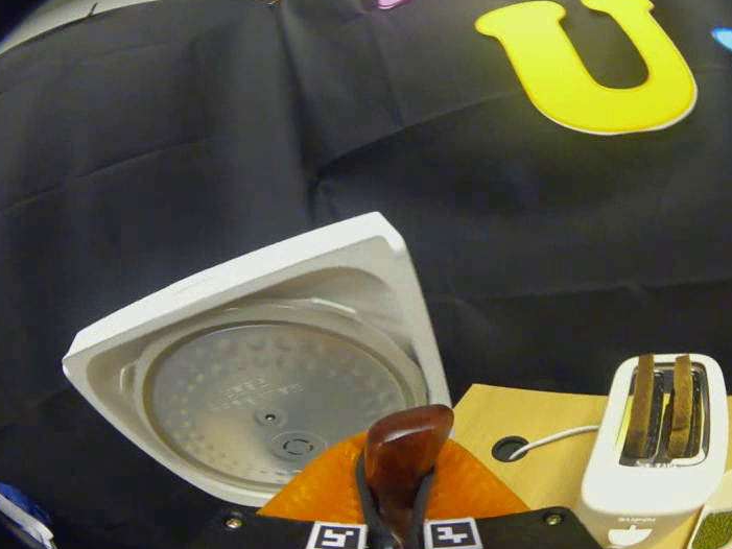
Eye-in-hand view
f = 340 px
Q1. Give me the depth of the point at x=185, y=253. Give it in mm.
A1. 669 mm from the camera.

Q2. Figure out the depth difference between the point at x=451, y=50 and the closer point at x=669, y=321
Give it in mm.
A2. Looks like 73 mm.

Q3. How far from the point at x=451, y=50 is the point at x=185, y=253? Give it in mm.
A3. Looks like 685 mm.

